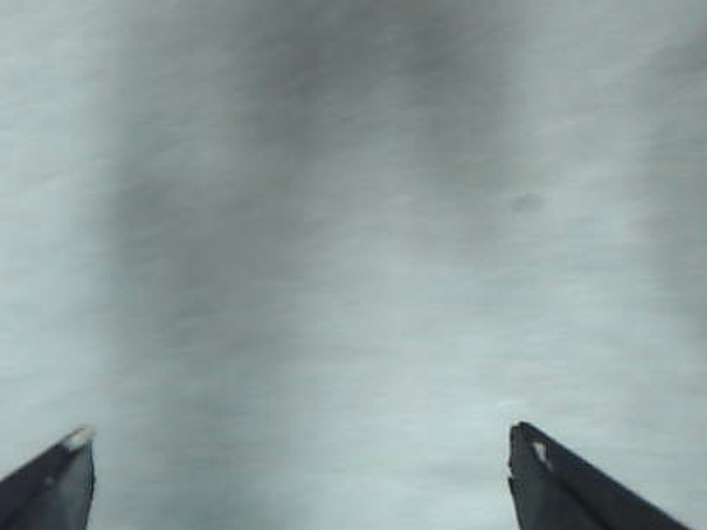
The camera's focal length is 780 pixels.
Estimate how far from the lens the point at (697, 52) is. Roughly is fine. 12 in
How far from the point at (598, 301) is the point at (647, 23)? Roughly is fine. 4 in
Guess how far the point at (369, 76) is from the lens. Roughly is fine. 11 in
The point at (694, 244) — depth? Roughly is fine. 12 in
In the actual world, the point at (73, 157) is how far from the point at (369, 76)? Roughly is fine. 4 in
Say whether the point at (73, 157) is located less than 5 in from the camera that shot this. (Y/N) N
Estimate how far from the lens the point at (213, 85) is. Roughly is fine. 11 in
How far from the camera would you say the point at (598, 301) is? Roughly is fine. 11 in
